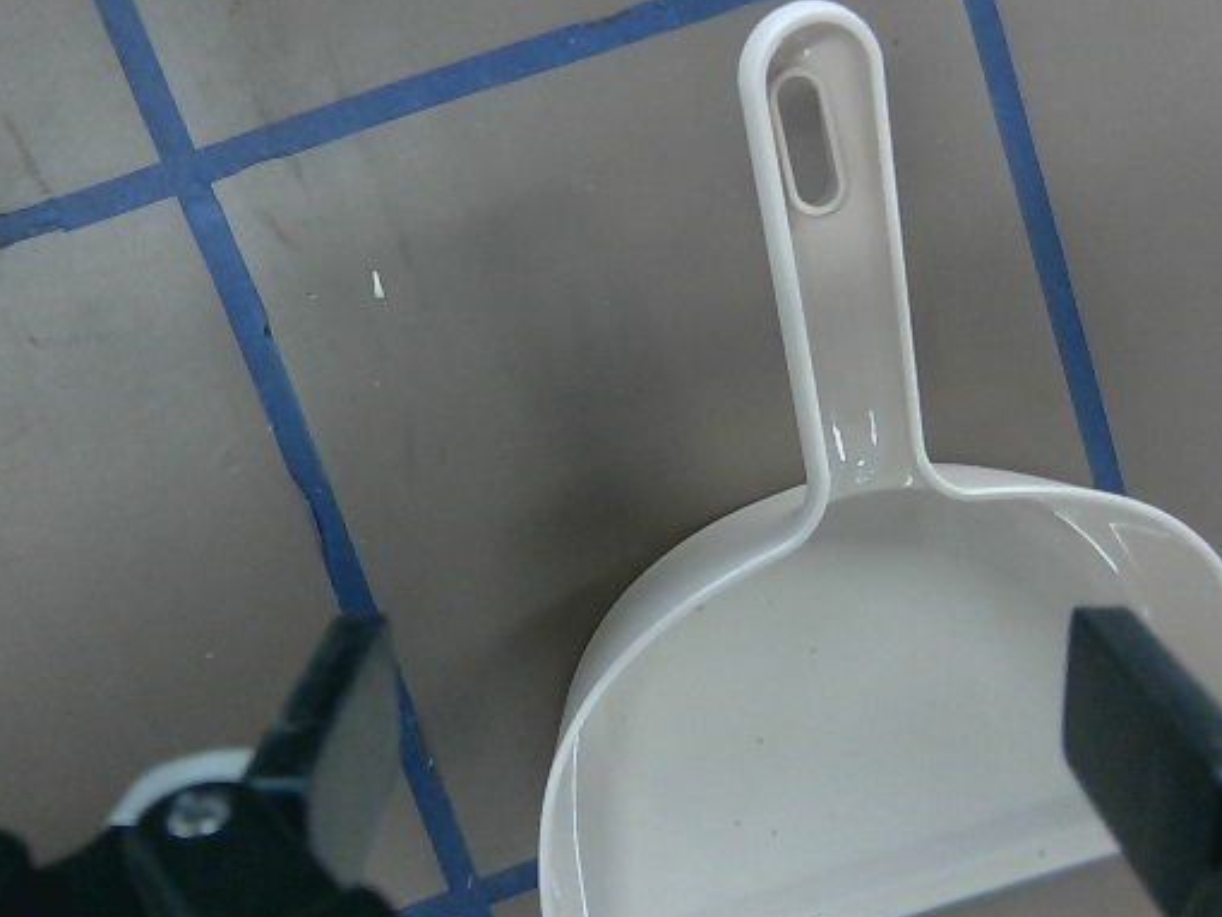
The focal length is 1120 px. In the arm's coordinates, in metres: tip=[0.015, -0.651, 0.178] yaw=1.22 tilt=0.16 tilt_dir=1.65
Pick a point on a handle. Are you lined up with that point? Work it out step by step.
Handle: pixel (812, 68)
Going straight down, the gripper lands at: (609, 390)
Offset right in the image ≈ 0.045 m
Offset up in the image ≈ 0.090 m
Image right, in the arm's axes = (cos(yaw), sin(yaw)) = (cos(1.22), sin(1.22)) = (0.344, 0.939)
Image up, in the arm's axes = (-sin(yaw), cos(yaw)) = (-0.939, 0.344)
Move = offset right × image right + offset up × image up = 0.045 × (0.344, 0.939) + 0.090 × (-0.939, 0.344) = (-0.069, 0.073) m
Target = tip + move = (0.015, -0.651) + (-0.069, 0.073) = (-0.054, -0.578) m
Length of the move = √((-0.069)² + 0.073²) = 0.100 m
Lined up (within 0.02 m)? 0.100 ≥ 0.02, so no
